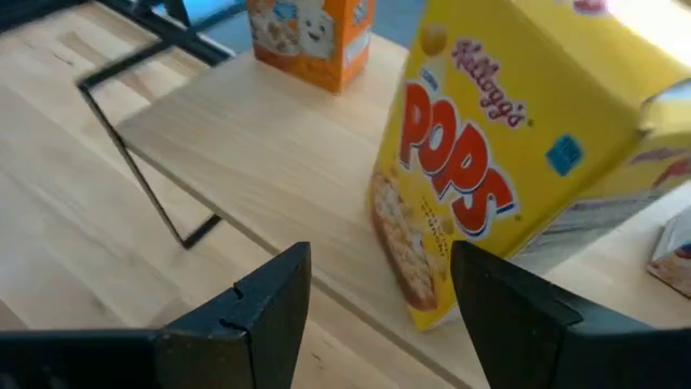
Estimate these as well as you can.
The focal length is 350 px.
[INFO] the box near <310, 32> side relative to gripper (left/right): left
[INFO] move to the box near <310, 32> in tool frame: left: 1.4 inches, up: 2.9 inches and forward: 5.4 inches
